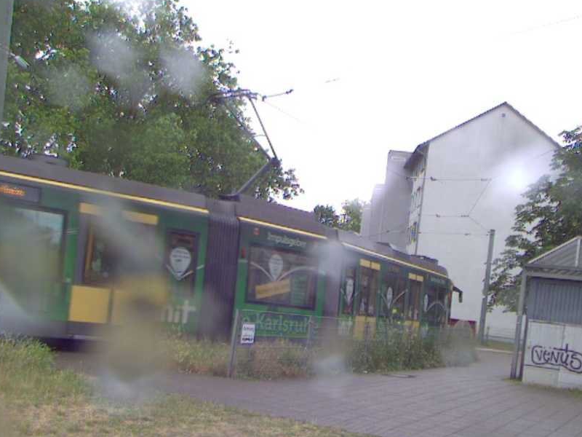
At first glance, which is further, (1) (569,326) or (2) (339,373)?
(1) (569,326)

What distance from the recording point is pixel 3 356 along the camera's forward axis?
9.34m

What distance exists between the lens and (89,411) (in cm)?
746

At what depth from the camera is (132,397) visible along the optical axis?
8.42 m

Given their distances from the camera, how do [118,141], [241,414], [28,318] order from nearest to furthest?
[241,414]
[28,318]
[118,141]

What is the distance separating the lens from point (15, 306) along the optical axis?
12477mm

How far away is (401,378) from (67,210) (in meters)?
7.31

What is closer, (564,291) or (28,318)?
(28,318)

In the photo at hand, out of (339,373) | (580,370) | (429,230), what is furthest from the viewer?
(429,230)

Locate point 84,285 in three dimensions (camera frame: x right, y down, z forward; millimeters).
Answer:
(-4337, 1344, 15009)

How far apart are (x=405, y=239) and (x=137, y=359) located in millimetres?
52683

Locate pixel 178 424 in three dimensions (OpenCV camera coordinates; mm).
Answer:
(-1174, 2057, 7284)

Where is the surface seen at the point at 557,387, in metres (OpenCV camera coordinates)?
(5.82, 3.52, 15.38)

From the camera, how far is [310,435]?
7460mm

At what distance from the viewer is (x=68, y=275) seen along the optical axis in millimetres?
13005

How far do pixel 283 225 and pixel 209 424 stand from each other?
9.18 metres

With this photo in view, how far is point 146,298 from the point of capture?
13.9 meters

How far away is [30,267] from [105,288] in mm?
1388

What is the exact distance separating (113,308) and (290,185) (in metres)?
35.2

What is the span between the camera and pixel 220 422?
7710 millimetres

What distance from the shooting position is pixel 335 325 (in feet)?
57.9

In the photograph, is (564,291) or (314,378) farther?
(564,291)

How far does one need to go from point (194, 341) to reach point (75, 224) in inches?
119
